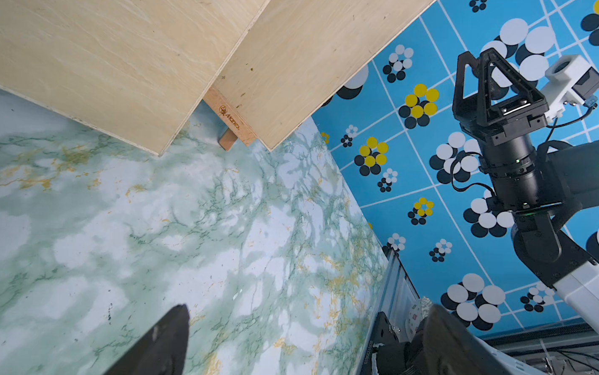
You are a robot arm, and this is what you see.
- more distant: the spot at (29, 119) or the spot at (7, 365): the spot at (29, 119)
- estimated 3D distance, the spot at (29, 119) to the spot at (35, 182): 2.2 inches
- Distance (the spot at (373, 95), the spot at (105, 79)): 23.3 inches
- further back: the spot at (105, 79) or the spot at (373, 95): the spot at (373, 95)
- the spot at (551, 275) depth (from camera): 13.5 inches
